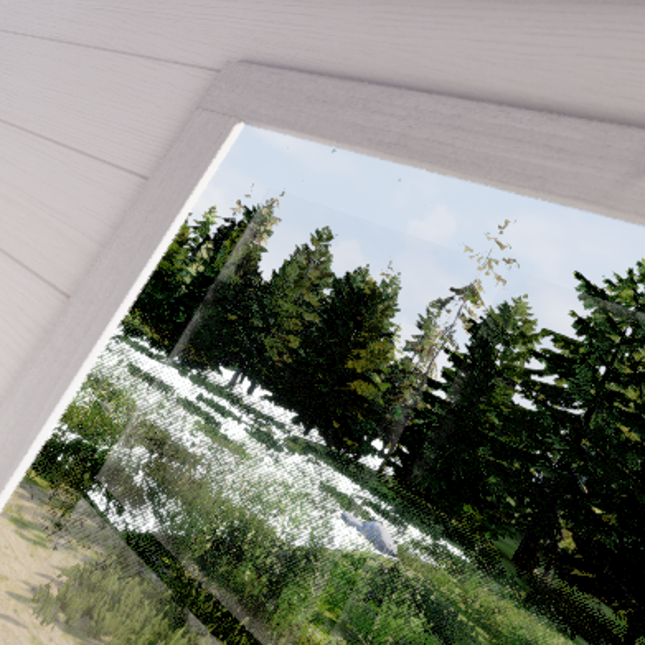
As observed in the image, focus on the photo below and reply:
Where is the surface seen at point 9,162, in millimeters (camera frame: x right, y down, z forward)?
(-619, -316, 945)

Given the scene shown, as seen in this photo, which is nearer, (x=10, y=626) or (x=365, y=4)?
(x=365, y=4)

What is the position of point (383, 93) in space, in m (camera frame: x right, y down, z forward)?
(0.08, -0.30, 0.66)

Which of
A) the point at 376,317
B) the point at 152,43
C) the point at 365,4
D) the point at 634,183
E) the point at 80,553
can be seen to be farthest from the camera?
the point at 376,317

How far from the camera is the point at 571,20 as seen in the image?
2.05 feet

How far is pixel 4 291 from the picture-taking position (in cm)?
82

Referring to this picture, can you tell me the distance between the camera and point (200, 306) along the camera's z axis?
5151 cm

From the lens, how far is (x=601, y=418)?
147 feet

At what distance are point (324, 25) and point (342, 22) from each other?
30 millimetres

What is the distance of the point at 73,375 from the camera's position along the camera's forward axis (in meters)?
0.69

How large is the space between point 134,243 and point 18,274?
254mm

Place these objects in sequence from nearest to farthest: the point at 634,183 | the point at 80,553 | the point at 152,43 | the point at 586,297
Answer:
the point at 634,183
the point at 152,43
the point at 80,553
the point at 586,297

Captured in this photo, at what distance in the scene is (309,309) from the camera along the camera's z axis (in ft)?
222

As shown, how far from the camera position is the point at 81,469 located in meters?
8.56

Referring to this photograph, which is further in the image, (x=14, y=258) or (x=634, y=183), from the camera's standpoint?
(x=14, y=258)

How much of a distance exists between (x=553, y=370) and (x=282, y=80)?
4583 cm

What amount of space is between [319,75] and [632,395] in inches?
1834

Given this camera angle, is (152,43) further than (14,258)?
Yes

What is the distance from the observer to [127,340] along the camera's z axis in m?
28.1

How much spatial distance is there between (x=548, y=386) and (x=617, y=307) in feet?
25.8

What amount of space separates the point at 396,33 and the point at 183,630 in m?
7.32

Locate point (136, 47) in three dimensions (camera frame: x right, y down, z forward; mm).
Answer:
(-362, -535, 924)

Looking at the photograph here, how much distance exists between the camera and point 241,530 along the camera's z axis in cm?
881
